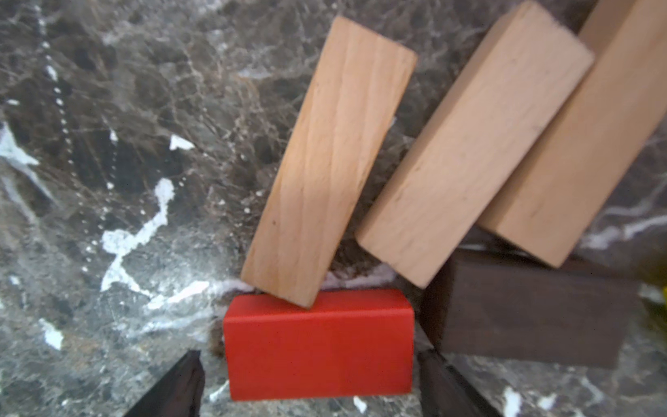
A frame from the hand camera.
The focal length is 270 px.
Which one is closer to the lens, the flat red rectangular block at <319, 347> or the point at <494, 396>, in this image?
flat red rectangular block at <319, 347>
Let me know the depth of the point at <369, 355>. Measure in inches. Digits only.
3.5
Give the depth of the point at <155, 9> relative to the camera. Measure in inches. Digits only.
3.1
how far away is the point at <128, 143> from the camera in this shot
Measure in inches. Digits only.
3.4
